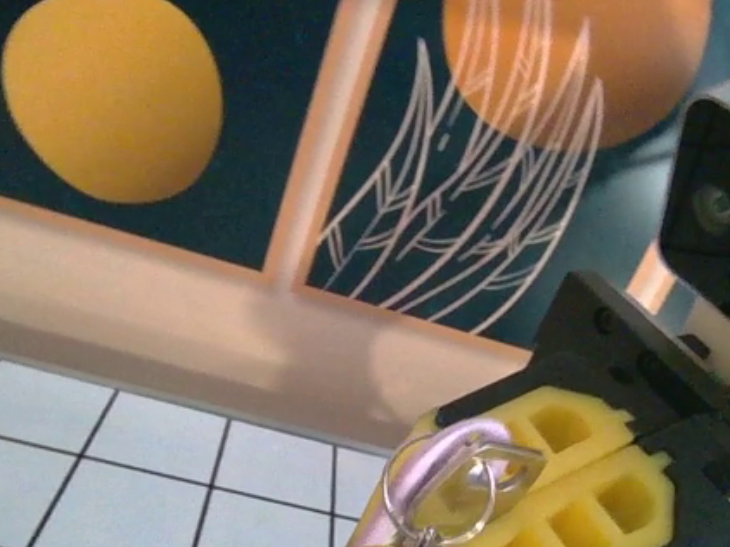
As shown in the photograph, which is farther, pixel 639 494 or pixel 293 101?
pixel 293 101

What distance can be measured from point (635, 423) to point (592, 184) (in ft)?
1.771

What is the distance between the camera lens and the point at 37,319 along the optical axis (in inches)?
26.54

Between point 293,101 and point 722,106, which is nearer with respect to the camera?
point 722,106

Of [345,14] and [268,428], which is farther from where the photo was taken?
[268,428]

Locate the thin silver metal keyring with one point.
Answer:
(454, 487)

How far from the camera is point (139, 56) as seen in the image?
59.0 cm

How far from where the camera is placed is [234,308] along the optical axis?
678mm

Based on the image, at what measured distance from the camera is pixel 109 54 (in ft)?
1.933

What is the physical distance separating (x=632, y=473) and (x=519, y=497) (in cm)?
2.3

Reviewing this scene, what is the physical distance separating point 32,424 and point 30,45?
30.5 centimetres

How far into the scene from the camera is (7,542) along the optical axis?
1.423ft

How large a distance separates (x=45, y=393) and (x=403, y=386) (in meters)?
0.336

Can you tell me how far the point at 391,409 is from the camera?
725mm

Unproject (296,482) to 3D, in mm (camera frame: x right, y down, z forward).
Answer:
(-58, 177, 572)

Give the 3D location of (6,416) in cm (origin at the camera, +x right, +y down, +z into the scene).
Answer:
(-27.8, 11.1, 53.7)

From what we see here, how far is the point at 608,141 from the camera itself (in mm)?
621

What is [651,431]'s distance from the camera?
13.1 cm
